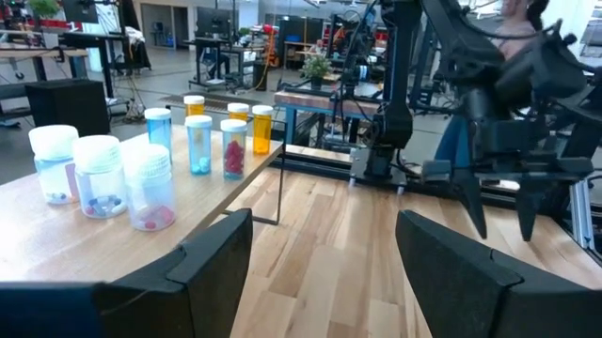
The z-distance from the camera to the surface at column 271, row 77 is 5193 mm.
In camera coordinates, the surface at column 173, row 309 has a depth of 51 mm.
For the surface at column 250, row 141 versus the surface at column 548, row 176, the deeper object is the surface at column 250, row 141.
